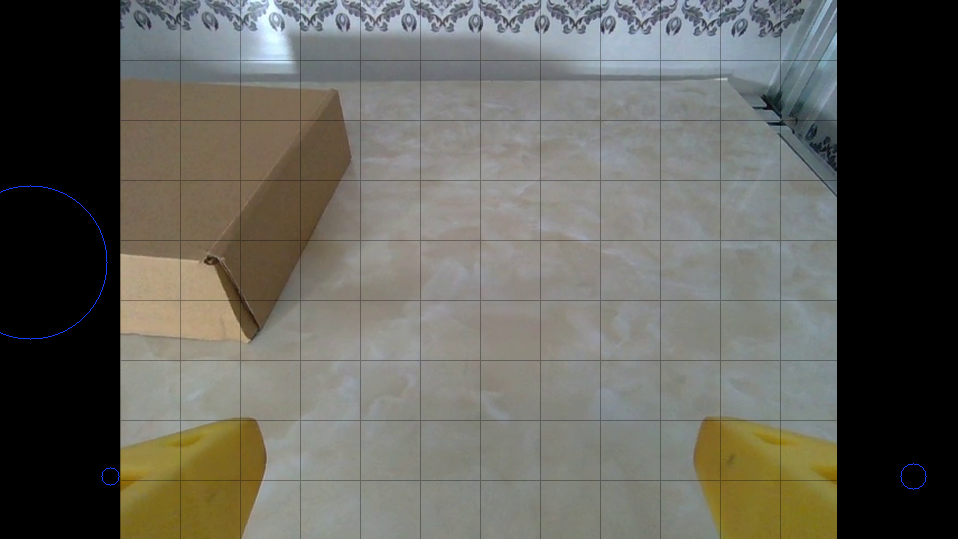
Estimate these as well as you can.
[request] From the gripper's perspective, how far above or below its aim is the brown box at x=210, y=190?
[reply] 0.018 m up
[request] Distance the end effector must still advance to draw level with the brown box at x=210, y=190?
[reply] 0.135 m
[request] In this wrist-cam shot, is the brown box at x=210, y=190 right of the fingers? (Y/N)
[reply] N
